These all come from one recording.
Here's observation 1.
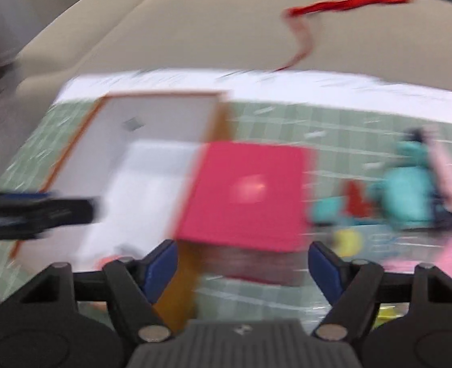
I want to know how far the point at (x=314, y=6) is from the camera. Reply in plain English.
From the look of it, the point at (x=314, y=6) is 688 mm from the camera.

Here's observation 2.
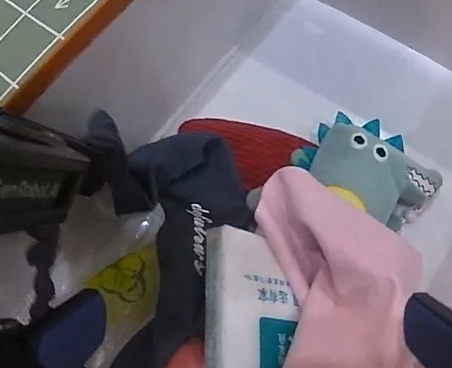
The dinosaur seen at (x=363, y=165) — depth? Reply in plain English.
Measured from the camera, the dinosaur seen at (x=363, y=165) is 241 mm away.

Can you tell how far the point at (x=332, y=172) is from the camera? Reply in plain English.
The point at (x=332, y=172) lies at roughly 241 mm from the camera.

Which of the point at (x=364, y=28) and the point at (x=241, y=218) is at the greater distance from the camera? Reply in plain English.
Between the point at (x=364, y=28) and the point at (x=241, y=218), the greater distance from the camera belongs to the point at (x=364, y=28).

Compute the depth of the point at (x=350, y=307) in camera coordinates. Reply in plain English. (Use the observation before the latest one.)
The point at (x=350, y=307) is at a depth of 66 mm.

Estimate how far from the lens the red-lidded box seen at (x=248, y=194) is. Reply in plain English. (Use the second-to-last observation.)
From where the picture was taken, the red-lidded box seen at (x=248, y=194) is about 288 mm away.

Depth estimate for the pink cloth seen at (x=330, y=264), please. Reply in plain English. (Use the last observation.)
The z-distance from the camera to the pink cloth seen at (x=330, y=264) is 202 mm.

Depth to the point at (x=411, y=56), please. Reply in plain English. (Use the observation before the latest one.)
The point at (x=411, y=56) has a depth from the camera of 546 mm.

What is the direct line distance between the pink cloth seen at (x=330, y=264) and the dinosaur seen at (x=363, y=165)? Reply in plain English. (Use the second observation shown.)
Going straight from the pink cloth seen at (x=330, y=264) to the dinosaur seen at (x=363, y=165) covers 63 mm.

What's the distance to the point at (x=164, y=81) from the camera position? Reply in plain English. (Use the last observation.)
Relative to the camera, the point at (x=164, y=81) sits at a depth of 270 mm.

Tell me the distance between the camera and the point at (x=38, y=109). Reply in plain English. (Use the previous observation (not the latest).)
The range from the camera to the point at (x=38, y=109) is 900 mm.

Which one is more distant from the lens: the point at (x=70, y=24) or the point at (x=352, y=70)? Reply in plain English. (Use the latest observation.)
As for the point at (x=70, y=24) and the point at (x=352, y=70), the farther away is the point at (x=70, y=24).

